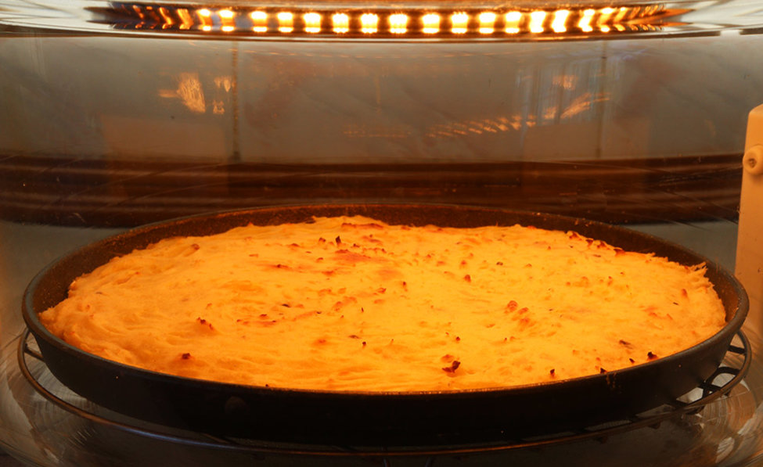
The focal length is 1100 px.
Going by depth from the camera, is the round baking pan at pixel <373, 407> the nearer one relative to the mashed potato topping? Write 1 for yes and 0 for no.
1
Which is farther from the spot the photo was taken from, the point at <306, 81> or the point at <412, 2>? Answer in a sentence.
Between the point at <306, 81> and the point at <412, 2>, the more distant from the lens is the point at <306, 81>.
What depth does the camera see the point at <729, 96> at? Answer in a sentence.
The range from the camera to the point at <729, 96> is 554 millimetres.
